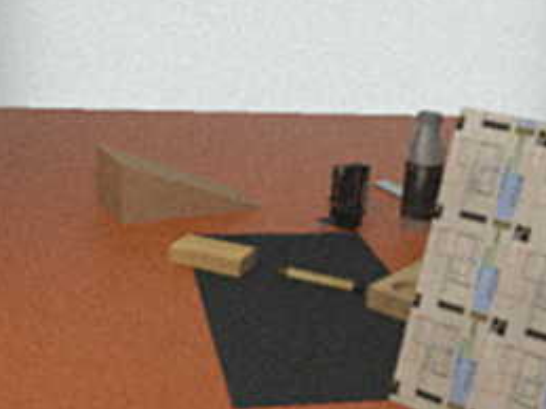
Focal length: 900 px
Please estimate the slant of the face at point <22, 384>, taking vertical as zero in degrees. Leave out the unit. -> 90
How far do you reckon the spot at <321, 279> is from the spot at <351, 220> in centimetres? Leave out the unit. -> 17.8
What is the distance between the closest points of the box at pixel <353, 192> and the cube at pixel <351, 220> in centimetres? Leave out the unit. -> 1.4
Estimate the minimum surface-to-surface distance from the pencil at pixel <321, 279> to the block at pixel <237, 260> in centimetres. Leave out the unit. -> 2.7
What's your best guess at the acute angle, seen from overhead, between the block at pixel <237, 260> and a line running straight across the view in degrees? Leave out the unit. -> 24
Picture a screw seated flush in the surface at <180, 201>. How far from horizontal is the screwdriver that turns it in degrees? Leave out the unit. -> 0
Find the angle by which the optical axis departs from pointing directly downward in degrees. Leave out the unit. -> 72
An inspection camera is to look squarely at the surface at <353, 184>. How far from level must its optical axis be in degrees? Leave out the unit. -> 0
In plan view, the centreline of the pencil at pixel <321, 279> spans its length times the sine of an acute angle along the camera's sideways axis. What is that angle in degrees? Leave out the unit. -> 67
